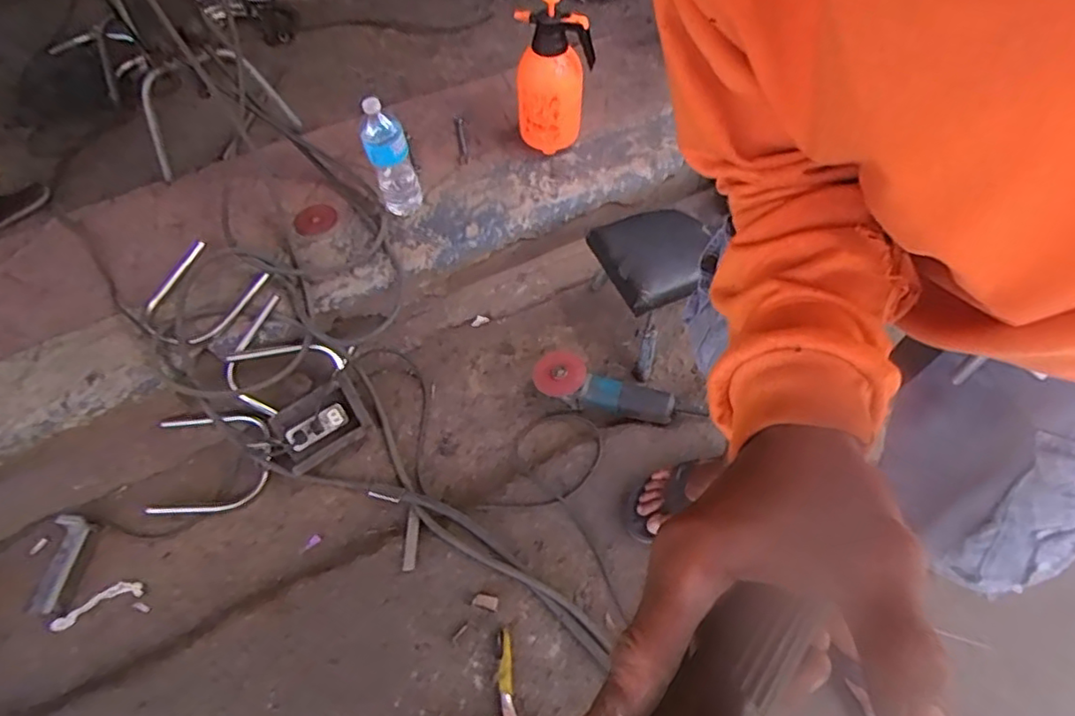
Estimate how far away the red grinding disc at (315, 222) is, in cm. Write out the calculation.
Endpoints: (293, 227), (338, 212)
True size ≈ 9.5 cm
Size in pixels = √((338 − 293)² + (227 − 212)²) = 47 px
Focal length ≈ 620 px
Depth = focal length × true size ÷ size in pixels = 620 × 9.5 ÷ 47 = 125.3 cm
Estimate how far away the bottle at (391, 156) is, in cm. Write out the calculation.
Endpoints: (368, 96), (410, 214)
True size ≈ 23.7 cm
Size in pixels = √((410 − 368)² + (214 − 96)²) = 125 px
Depth = focal length × true size ÷ size in pixels = 620 × 23.7 ÷ 125 = 117.6 cm
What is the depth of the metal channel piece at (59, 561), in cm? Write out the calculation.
Endpoints: (76, 514), (46, 616)
True size ≈ 18.0 cm
Size in pixels = √((76 − 46)² + (616 − 514)²) = 106 px
Depth = focal length × true size ÷ size in pixels = 620 × 18.0 ÷ 106 = 105.3 cm
